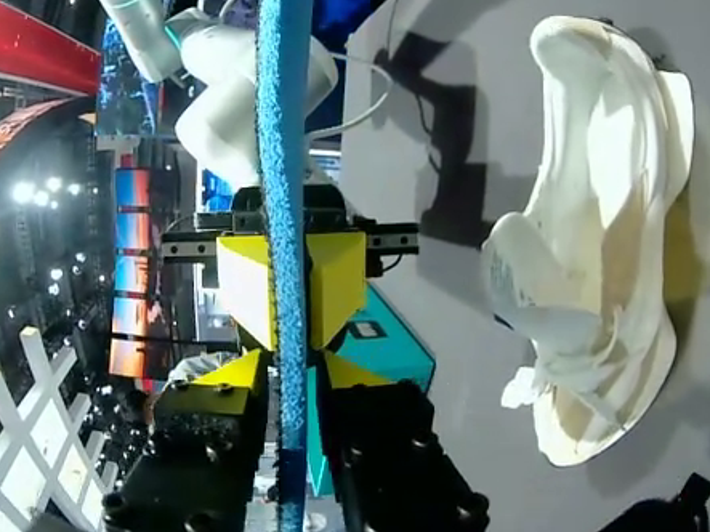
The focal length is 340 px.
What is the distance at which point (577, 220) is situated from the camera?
0.185m

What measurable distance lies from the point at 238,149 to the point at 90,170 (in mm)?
6280

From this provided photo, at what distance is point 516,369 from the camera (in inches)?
12.14

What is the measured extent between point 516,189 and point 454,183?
11.8 centimetres

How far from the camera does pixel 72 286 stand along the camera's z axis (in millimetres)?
4428

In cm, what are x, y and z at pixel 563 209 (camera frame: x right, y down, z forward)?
(13.3, -3.1, 18.3)

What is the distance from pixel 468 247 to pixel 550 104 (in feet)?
0.794

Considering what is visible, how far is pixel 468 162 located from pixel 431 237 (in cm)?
13.0

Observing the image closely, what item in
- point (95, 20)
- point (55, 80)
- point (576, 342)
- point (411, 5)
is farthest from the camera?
point (95, 20)

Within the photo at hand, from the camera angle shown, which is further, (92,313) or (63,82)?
(92,313)

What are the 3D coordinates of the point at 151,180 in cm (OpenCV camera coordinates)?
(-347.0, -142.5, 493.5)

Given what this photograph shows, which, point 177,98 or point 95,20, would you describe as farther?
point 95,20

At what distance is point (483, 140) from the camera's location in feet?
1.167

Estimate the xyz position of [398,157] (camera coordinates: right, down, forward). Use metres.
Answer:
(0.079, -0.188, 0.575)

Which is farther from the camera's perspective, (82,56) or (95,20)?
(95,20)

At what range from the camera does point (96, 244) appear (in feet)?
15.665

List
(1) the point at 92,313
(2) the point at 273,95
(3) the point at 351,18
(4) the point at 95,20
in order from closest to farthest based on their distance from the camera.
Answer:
(2) the point at 273,95
(3) the point at 351,18
(4) the point at 95,20
(1) the point at 92,313

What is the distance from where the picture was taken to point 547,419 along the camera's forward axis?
0.623 ft

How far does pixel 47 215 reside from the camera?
357.7 centimetres

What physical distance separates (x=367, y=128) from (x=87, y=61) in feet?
17.021

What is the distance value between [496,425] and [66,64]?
5382 millimetres

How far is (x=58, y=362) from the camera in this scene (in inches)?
131.82

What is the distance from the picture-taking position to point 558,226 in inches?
7.30
